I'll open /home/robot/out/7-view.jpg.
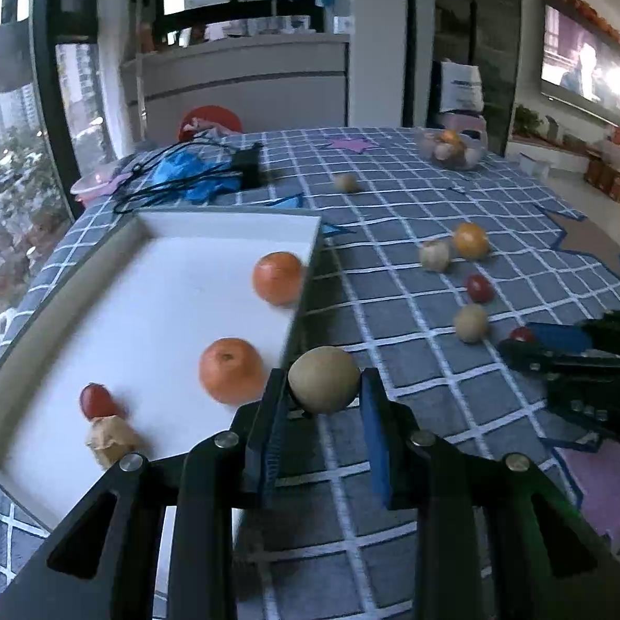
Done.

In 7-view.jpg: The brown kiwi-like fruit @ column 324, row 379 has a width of 1.0 inches.
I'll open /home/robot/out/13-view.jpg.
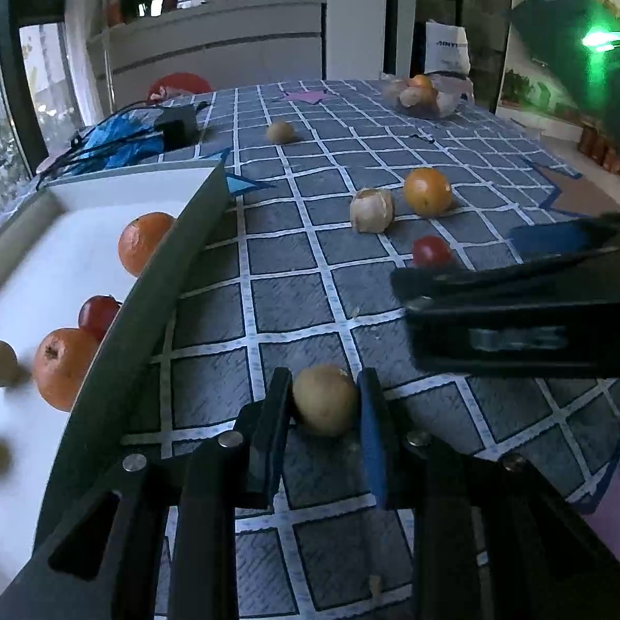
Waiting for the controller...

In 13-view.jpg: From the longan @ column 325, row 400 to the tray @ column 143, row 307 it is 3.4 inches.
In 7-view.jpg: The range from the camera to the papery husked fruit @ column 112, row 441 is 4.9 inches.
